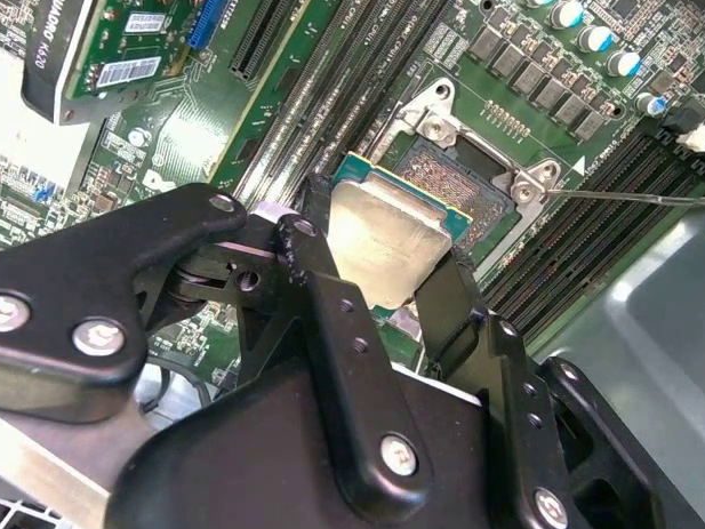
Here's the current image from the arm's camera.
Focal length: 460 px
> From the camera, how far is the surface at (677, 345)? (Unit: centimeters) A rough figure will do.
About 17 cm.
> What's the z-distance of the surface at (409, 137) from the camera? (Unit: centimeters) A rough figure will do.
About 18 cm.
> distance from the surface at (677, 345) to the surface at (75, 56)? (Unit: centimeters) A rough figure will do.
About 22 cm.
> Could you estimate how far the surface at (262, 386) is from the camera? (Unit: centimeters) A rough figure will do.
About 7 cm.
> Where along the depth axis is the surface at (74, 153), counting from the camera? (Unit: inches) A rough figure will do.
About 7 in.
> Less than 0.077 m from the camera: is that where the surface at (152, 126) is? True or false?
False.
